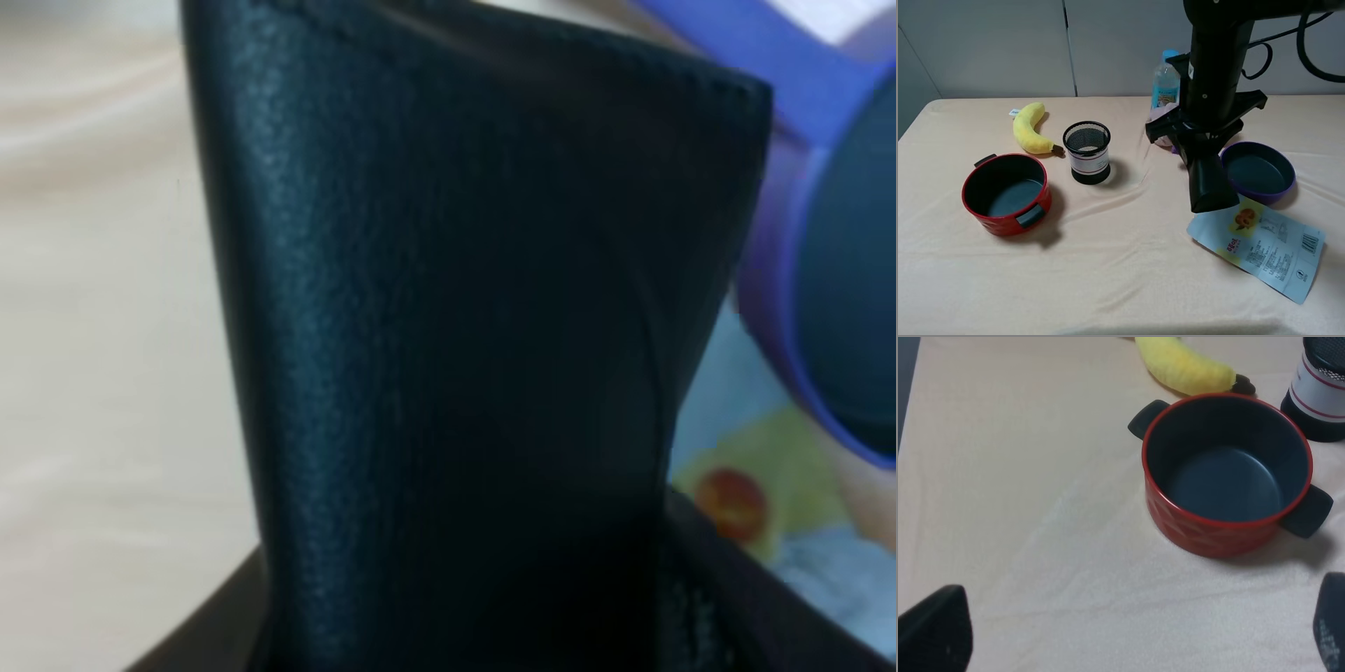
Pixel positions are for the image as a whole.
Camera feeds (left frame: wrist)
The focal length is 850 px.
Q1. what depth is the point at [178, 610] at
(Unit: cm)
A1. Approx. 27.0 cm

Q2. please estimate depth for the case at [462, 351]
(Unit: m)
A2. Approx. 0.081 m

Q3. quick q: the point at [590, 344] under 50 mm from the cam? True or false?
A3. False

